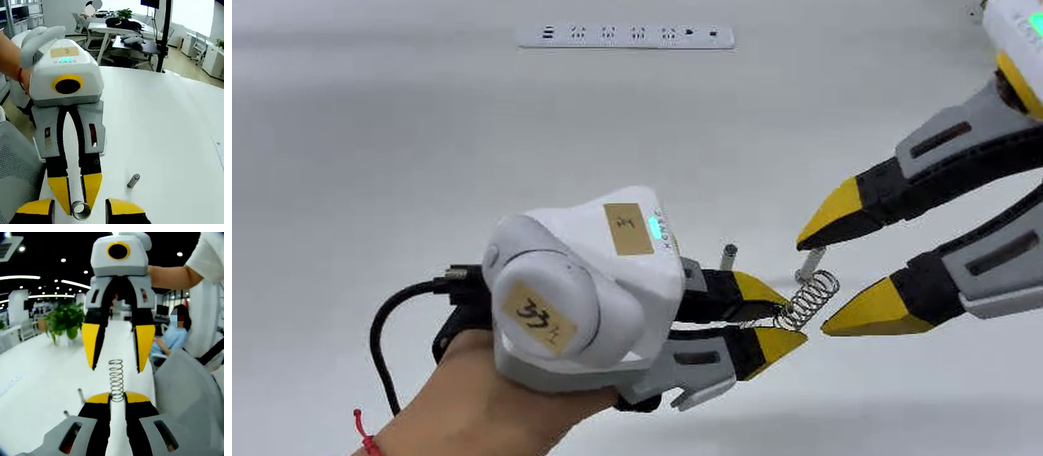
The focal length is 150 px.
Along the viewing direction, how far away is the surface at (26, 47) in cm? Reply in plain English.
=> 11.6 cm.
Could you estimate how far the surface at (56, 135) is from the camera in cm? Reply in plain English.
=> 15.2 cm or so.
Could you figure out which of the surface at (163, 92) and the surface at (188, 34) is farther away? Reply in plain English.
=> The more distant is the surface at (188, 34).
